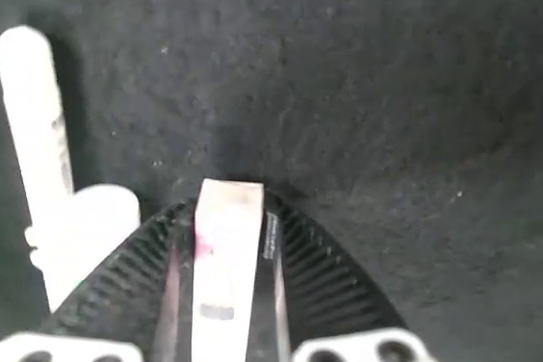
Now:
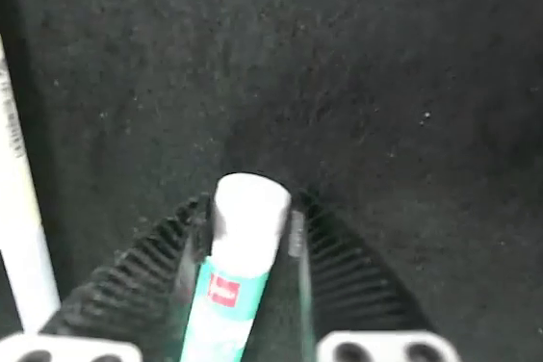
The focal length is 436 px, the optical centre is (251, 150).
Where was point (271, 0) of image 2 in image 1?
[341, 82]
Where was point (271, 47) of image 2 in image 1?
[334, 122]
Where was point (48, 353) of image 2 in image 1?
on the gripper
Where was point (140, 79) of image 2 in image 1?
[200, 138]
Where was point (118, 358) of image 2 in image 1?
on the gripper
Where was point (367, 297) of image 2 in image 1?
on the gripper
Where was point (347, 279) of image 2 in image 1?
on the gripper
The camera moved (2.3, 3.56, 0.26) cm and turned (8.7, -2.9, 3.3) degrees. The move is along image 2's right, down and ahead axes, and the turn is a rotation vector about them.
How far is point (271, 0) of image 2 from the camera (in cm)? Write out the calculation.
Same point in image 1: (341, 82)
Lens distortion: small
Corrected for the turn = (341, 82) rotated by (-8.7, 2.9, -3.3) degrees = (361, 143)
Shift in y = 143 - 0 = 143 px
Pixels from centre = 143 - 150 = -7 px
Depth = (focal length * move down - pixels from centre * move ahead) / shift = (436 * 3.56 - (-7) * 0.26) / 143 = (1552.16 - (-1.82)) / 143 = 1553.98 / 143 = 10.9 cm
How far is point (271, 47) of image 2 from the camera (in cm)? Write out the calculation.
Same point in image 1: (334, 122)
Lens distortion: small
Corrected for the turn = (334, 122) rotated by (-8.7, 2.9, -3.3) degrees = (357, 183)
Shift in y = 183 - 47 = 136 px
Pixels from centre = 183 - 150 = 33 px
Depth = (focal length * move down - pixels from centre * move ahead) / shift = (436 * 3.56 - 33 * 0.26) / 136 = (1552.16 - 8.58) / 136 = 1543.58 / 136 = 11.3 cm
